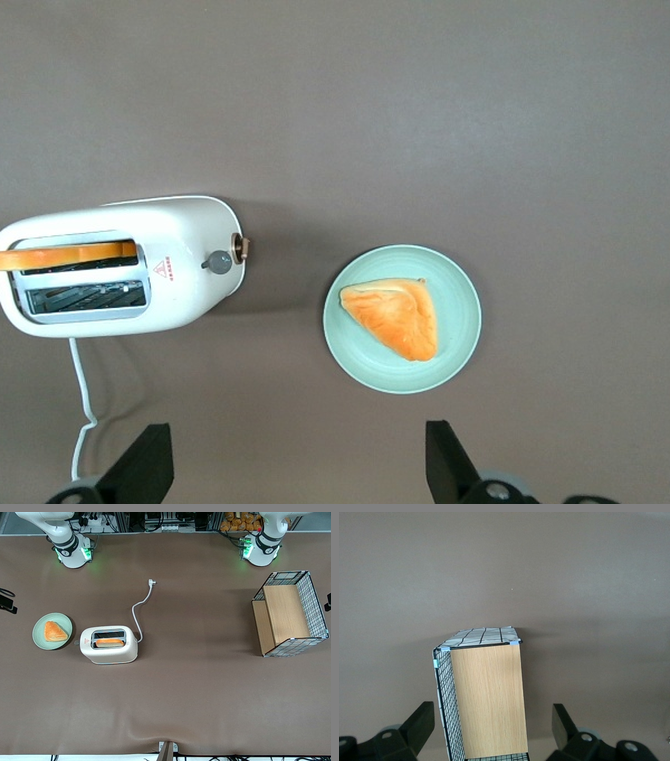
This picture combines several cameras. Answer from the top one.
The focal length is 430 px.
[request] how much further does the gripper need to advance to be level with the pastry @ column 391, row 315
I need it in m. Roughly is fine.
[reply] Ignoring sideways offset, the pastry @ column 391, row 315 is ahead of the fingertips along the approach axis by 0.36 meters.
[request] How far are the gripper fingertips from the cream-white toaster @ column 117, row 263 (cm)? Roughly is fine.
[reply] Distance from the claw tips to the cream-white toaster @ column 117, row 263 is estimated at 35 centimeters.
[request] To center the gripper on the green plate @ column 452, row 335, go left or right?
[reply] The side of the gripper that the green plate @ column 452, row 335 is on is the right.
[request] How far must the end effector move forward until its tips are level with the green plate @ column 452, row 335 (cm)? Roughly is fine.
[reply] The gripper's remaining advance to be level with the green plate @ column 452, row 335 is 40 centimeters.
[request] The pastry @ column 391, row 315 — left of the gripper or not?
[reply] no
